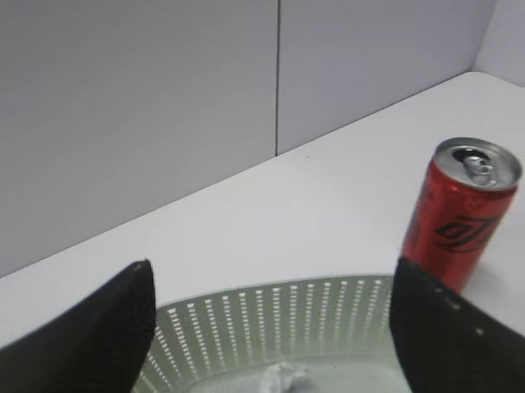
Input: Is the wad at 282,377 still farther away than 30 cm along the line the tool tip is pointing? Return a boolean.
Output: False
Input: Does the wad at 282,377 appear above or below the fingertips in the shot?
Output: Below
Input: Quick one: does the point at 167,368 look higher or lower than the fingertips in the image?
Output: Lower
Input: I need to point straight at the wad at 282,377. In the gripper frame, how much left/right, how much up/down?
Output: 1.0 cm to the right, 16.2 cm down
